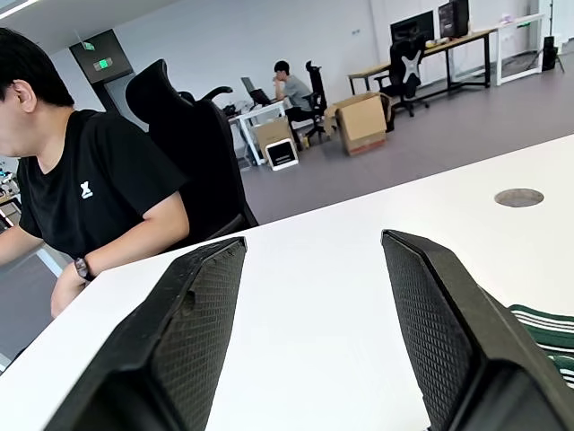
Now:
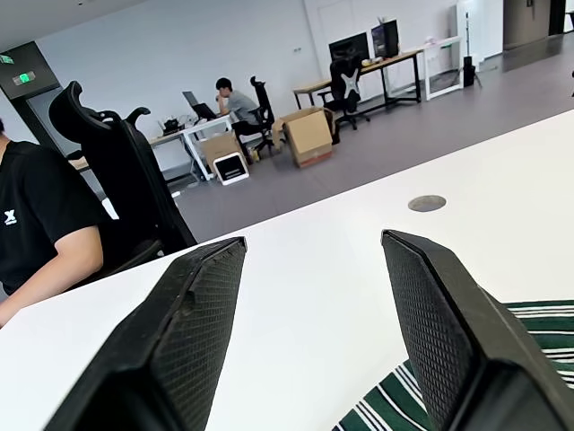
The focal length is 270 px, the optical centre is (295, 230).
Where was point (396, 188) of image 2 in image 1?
[479, 179]
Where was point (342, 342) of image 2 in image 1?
hidden
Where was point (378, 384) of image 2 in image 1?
hidden
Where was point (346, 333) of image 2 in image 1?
hidden
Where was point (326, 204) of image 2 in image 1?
[395, 193]
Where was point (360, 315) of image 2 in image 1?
hidden
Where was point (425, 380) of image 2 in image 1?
on the gripper
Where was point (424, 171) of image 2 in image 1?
[512, 162]
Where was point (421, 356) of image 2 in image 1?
on the gripper
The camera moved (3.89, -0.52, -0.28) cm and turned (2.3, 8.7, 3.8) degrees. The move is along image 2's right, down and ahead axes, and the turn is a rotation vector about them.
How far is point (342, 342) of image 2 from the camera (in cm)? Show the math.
Match in image 1: hidden, so can't triangulate
Estimated depth: about 25.0 cm
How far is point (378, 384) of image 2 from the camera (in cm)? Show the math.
Match in image 1: hidden, so can't triangulate
Estimated depth: about 20.1 cm
